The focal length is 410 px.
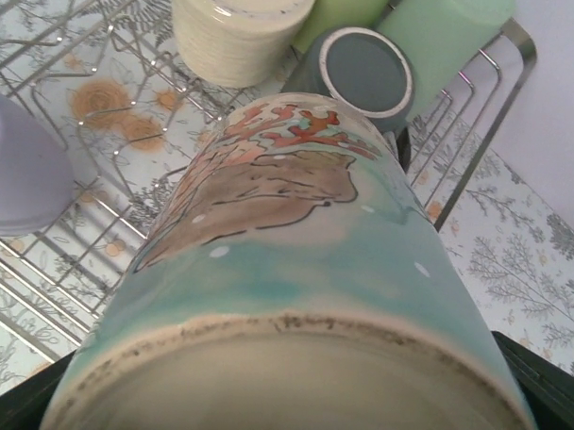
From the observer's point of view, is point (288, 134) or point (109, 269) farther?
point (109, 269)

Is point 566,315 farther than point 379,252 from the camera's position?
Yes

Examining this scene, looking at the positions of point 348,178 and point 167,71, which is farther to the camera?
point 167,71

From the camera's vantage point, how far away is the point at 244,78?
32.7cm

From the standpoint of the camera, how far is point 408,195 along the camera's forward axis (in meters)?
0.09

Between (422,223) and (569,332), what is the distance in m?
0.46

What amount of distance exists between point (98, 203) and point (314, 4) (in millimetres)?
228

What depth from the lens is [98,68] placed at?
0.34 metres

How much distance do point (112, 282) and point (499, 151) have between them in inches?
16.32

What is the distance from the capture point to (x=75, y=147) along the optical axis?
0.32m

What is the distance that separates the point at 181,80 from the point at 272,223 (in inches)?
13.07

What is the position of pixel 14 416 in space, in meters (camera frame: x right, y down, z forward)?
(-0.042, 0.031, 0.062)

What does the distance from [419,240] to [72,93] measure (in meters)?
0.34

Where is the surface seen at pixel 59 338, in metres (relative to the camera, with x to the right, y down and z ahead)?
(-0.164, 0.089, 0.291)

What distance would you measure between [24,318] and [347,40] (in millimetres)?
302

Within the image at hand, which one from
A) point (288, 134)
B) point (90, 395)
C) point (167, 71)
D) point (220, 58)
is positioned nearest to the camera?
point (90, 395)

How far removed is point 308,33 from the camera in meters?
0.33

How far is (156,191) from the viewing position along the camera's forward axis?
0.33m

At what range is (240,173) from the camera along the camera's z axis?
0.09 metres

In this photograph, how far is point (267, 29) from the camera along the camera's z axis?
0.27 metres

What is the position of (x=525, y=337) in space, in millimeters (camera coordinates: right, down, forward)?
(244, 125, 412)

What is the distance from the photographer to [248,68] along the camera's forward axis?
0.31 m

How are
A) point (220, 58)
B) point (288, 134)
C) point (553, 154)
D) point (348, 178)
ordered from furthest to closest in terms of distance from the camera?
point (553, 154), point (220, 58), point (288, 134), point (348, 178)
